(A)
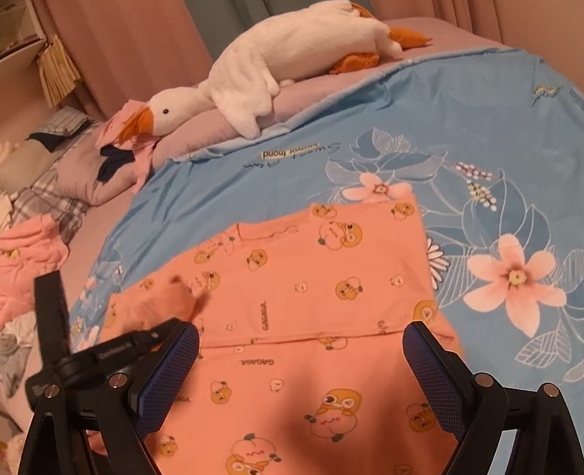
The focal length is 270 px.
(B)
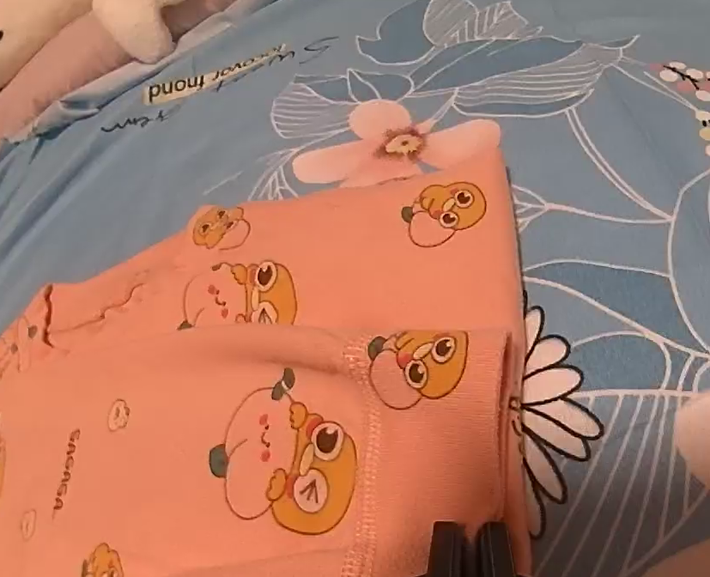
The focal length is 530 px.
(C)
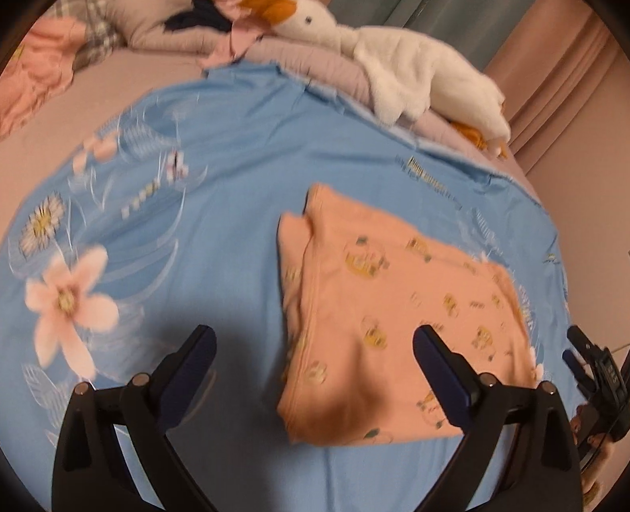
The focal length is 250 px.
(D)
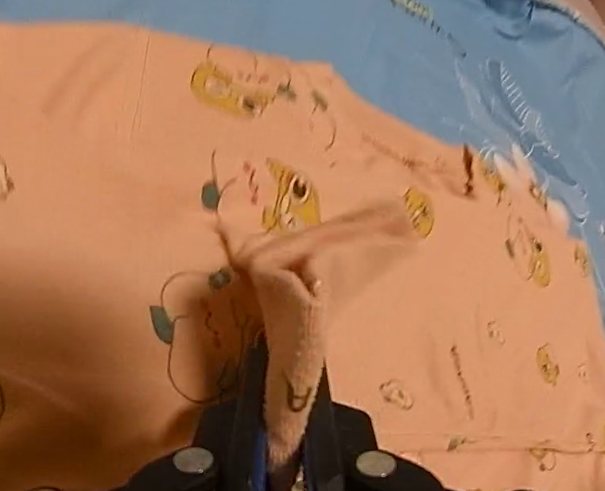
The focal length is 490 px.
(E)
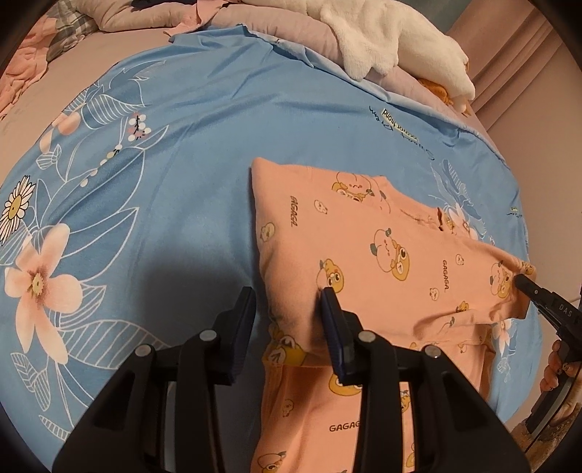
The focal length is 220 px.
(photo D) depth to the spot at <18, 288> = 3.7 inches.
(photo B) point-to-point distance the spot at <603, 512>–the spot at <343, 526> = 2.4 inches.
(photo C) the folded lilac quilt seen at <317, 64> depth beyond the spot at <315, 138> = 3.6 inches.
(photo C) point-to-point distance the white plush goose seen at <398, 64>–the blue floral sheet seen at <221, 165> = 18.3 inches.
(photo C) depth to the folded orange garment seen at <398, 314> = 8.2 inches.
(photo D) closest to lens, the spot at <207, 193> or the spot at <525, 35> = The spot at <207, 193>.
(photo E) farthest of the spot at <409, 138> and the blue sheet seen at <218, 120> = The spot at <409, 138>.
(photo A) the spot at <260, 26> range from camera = 20.4 inches.
